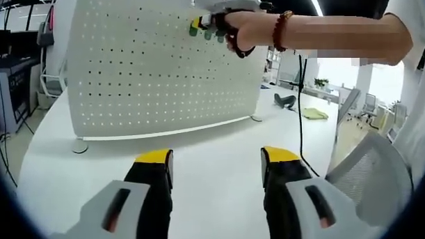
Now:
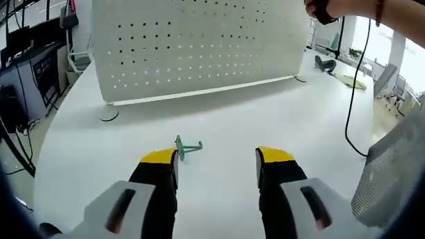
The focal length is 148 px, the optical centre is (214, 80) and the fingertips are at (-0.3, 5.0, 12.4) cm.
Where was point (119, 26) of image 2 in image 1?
[90, 61]
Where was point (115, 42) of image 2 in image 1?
[87, 76]
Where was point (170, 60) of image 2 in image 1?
[136, 100]
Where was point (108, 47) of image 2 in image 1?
[81, 80]
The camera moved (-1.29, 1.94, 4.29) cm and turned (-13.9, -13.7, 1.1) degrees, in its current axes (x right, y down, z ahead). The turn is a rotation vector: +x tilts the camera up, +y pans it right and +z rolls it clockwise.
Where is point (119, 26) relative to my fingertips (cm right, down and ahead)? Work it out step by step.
Same point in image 1: (90, 61)
Lens distortion: too large to triangulate
Depth ≈ 23.0 cm
Right of the camera ≈ -18.6 cm
Down from the camera ≈ -10.5 cm
Offset = (right, down, depth) − fingertips = (-18.6, -10.5, 23.0) − (-0.3, 5.0, 12.4) = (-18.3, -15.5, 10.6) cm
Would closing now pinch that exact spot? no
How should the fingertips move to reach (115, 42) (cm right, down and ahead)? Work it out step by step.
Same point in image 1: (87, 76)
Lens distortion: too large to triangulate
Depth ≈ 23.7 cm
Right of the camera ≈ -19.8 cm
Down from the camera ≈ -7.7 cm
Offset = (right, down, depth) − fingertips = (-19.8, -7.7, 23.7) − (-0.3, 5.0, 12.4) = (-19.5, -12.7, 11.3) cm
Would closing now pinch that exact spot? no
